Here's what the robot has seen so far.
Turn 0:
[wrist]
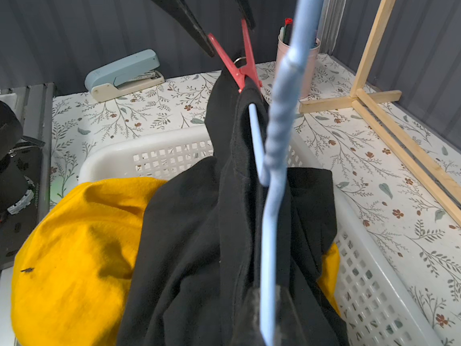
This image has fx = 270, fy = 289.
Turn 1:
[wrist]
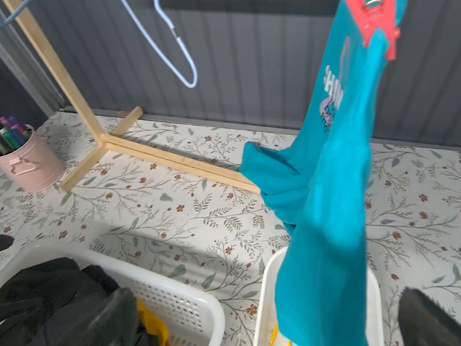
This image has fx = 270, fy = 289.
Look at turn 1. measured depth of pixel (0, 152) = 614mm.
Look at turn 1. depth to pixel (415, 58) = 472mm.
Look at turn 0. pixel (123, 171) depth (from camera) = 354mm.
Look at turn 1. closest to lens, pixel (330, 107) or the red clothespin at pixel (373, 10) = The red clothespin at pixel (373, 10).
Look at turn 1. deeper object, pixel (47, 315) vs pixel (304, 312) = Pixel (47, 315).
